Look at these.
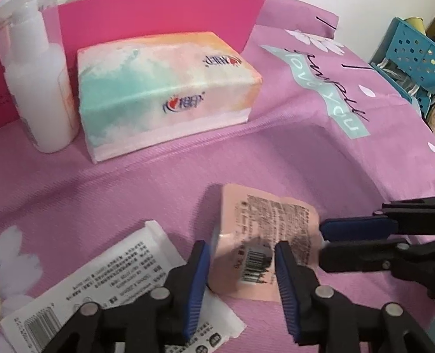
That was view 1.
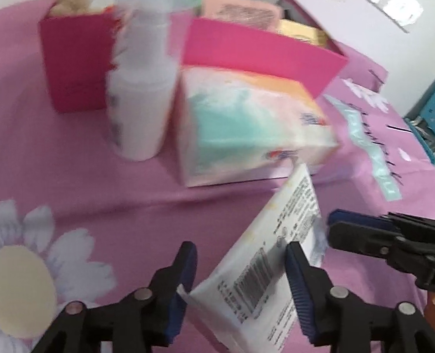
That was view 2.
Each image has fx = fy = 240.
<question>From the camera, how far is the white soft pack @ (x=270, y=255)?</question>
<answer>~11 cm</answer>
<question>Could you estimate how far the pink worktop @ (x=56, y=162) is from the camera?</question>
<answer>~15 cm</answer>
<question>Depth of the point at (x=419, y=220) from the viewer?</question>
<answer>~14 cm</answer>
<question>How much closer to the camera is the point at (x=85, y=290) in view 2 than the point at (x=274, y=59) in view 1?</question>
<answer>16 cm</answer>
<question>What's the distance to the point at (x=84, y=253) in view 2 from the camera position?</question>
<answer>~13 cm</answer>
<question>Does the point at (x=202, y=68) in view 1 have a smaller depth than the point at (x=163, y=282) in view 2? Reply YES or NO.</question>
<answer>NO</answer>
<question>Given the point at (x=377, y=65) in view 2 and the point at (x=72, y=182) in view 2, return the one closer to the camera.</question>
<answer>The point at (x=72, y=182) in view 2</answer>
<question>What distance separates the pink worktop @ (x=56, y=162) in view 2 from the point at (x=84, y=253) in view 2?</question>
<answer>~7 cm</answer>
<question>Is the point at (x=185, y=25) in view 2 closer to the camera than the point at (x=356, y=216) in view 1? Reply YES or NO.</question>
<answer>YES</answer>
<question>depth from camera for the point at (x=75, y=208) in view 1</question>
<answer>~13 cm</answer>
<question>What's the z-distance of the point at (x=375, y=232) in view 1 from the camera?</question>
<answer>~14 cm</answer>
